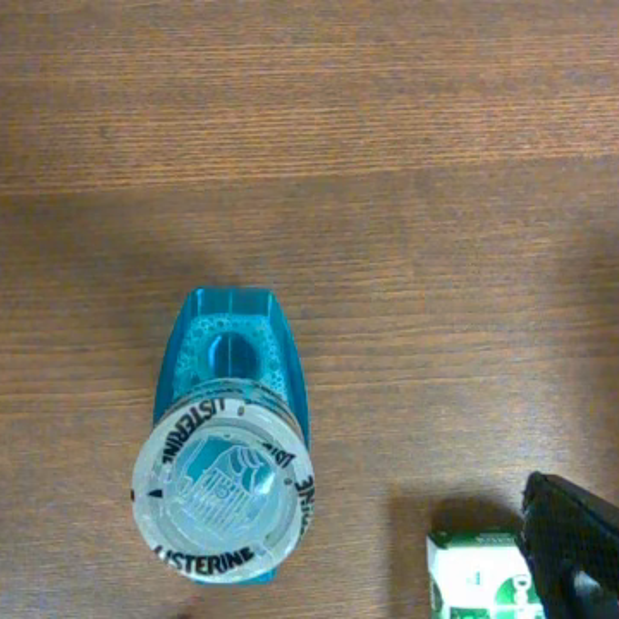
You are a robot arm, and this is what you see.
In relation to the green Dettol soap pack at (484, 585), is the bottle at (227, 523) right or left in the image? left
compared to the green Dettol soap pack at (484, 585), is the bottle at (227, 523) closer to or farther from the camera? closer
